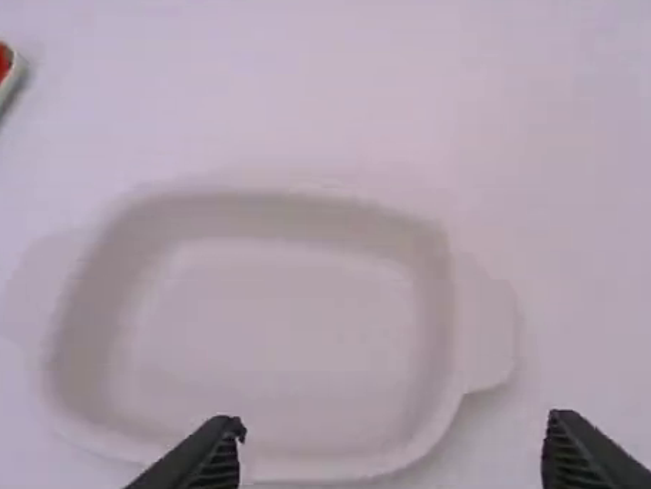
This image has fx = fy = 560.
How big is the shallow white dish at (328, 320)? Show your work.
Physical size ≈ 23.5 cm
Opposite edges: (5, 313), (513, 357)
Size in the image = √((513 - 5)² + (357 - 313)²) = 510 px
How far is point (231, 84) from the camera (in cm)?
39.7
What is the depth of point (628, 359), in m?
0.288
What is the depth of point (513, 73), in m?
0.407
